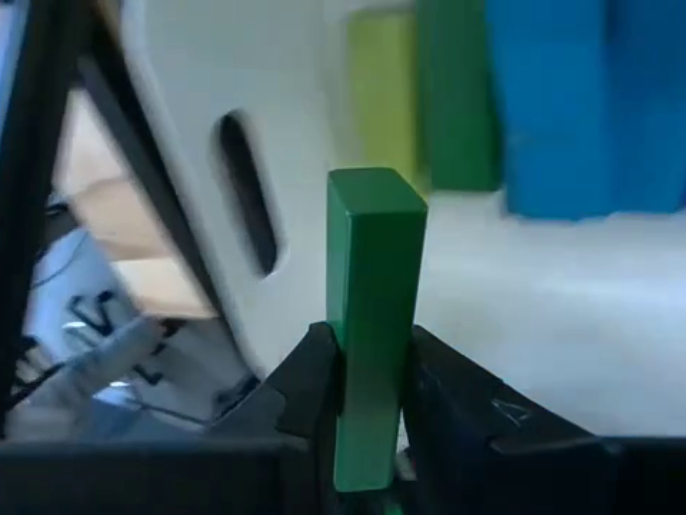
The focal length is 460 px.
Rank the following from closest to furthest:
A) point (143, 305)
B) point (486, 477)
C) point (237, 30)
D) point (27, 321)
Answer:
point (486, 477), point (27, 321), point (237, 30), point (143, 305)

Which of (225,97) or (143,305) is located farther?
(143,305)

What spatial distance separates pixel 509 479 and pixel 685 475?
19 mm

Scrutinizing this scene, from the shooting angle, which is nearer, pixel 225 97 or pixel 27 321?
pixel 27 321

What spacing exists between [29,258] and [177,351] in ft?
7.722

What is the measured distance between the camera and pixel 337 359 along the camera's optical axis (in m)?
0.088

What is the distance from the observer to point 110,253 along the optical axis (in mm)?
328

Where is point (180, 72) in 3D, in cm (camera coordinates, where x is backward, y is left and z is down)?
(-19.4, 6.9, -7.8)

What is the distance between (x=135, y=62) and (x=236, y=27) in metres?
0.047

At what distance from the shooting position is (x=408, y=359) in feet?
0.299

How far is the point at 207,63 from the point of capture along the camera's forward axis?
0.194m

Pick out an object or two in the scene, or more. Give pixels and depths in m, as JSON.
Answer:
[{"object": "green bar block", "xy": [376, 286], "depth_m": 0.082}, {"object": "white bin", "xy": [196, 170], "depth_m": 0.213}]

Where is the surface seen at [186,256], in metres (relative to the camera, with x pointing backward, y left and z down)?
(-0.266, 0.091, 0.000)

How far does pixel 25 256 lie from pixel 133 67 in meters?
0.103

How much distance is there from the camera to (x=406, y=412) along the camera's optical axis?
0.092 m

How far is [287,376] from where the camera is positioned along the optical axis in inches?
3.02

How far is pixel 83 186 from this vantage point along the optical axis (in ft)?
0.962

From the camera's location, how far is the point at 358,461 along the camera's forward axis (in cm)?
10.1
